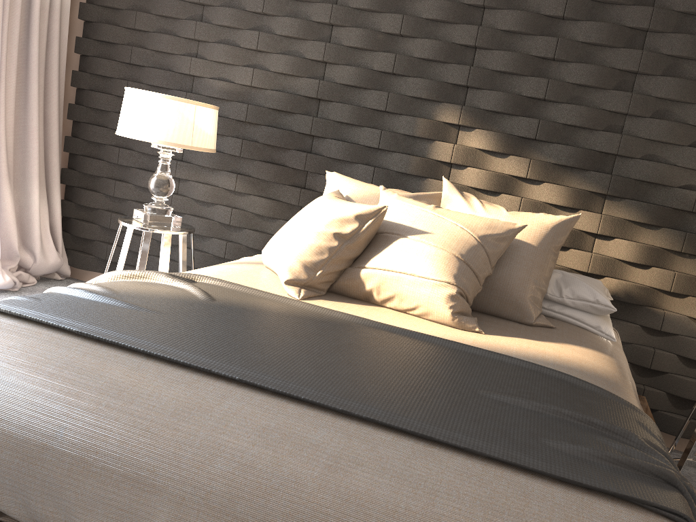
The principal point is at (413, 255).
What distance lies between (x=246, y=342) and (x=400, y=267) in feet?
2.43

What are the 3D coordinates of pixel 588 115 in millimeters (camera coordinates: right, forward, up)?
(856, 2920, 683)

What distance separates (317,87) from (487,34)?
0.95 m

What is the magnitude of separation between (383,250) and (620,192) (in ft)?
4.50

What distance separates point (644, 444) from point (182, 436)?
3.47 feet

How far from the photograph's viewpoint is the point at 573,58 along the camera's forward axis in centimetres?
293

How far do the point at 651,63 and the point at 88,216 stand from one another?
3.35 meters

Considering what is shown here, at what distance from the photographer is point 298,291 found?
2.10 m

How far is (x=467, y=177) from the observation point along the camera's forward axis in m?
3.11

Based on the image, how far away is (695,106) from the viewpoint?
9.26 ft

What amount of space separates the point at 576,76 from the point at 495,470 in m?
2.25

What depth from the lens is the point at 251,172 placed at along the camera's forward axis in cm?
342

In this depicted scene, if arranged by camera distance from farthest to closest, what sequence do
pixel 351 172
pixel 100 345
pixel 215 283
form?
pixel 351 172 > pixel 215 283 > pixel 100 345

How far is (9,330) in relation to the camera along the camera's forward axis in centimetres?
145

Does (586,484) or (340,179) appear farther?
(340,179)

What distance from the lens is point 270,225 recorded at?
3432 mm

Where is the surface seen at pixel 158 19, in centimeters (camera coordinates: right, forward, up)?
(-148, 347, 137)

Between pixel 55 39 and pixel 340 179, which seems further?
pixel 55 39

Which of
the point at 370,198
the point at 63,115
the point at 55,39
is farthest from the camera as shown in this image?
the point at 63,115

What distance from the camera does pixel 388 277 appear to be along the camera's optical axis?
2.15m

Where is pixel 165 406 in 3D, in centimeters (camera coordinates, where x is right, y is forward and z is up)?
(-52, 125, -32)

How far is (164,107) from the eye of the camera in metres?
2.74

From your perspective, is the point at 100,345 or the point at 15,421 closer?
the point at 15,421
